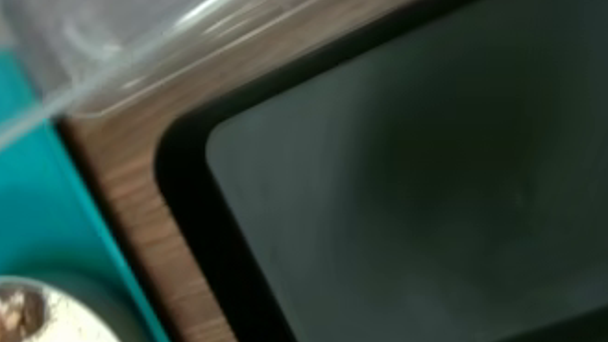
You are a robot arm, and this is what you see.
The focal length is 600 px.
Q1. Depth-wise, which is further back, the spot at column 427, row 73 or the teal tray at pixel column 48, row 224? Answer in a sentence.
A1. That would be the teal tray at pixel column 48, row 224.

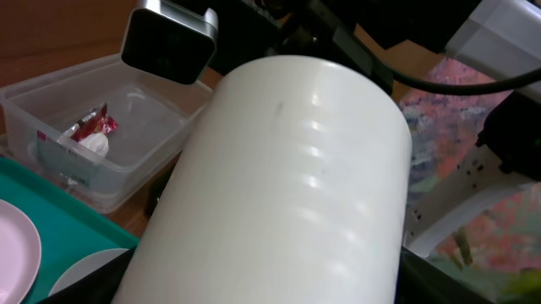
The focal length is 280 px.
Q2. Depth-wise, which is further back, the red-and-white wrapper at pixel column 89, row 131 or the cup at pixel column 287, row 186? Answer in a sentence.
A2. That would be the red-and-white wrapper.

